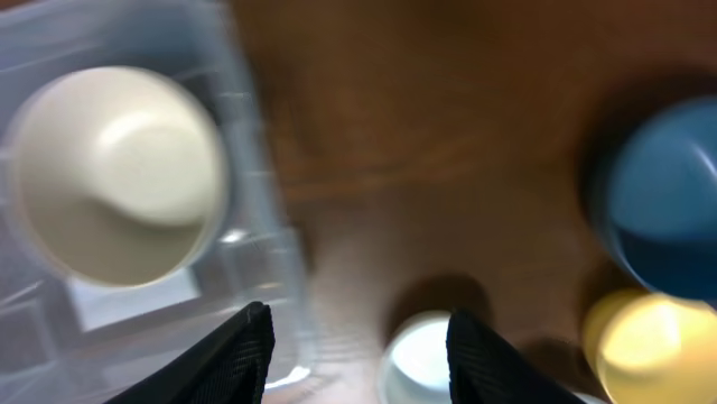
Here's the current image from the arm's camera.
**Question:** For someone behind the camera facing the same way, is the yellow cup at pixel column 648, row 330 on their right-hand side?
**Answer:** yes

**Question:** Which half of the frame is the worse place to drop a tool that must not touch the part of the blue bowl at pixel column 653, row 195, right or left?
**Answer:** right

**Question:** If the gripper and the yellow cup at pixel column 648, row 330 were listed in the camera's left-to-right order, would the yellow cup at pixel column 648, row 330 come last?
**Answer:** yes

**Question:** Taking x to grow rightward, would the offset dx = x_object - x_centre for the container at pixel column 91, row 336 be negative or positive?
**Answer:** negative

